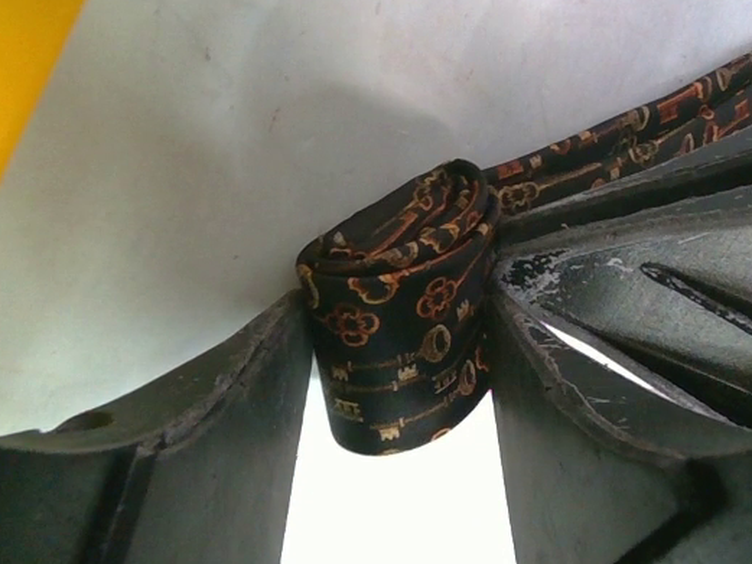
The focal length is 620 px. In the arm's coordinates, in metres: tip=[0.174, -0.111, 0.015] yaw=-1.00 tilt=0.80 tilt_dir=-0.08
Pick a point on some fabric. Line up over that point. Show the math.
Fabric: at (391, 271)
Going straight down, the gripper lands at: (387, 309)
Gap right in the picture ≈ -0.009 m
Gap up in the picture ≈ 0.016 m
Picture right, in the arm's axes = (cos(yaw), sin(yaw)) = (cos(-1.00), sin(-1.00)) = (0.540, -0.841)
Picture up, in the arm's axes = (-sin(yaw), cos(yaw)) = (0.841, 0.540)
Move = gap right × picture right + gap up × picture up = -0.009 × (0.540, -0.841) + 0.016 × (0.841, 0.540) = (0.009, 0.016) m
Target = tip + move = (0.174, -0.111) + (0.009, 0.016) = (0.183, -0.095) m
Distance to move = √(0.009² + 0.016²) = 0.018 m
Lined up before the move (within 0.02 m)? 0.018 < 0.02, so yes
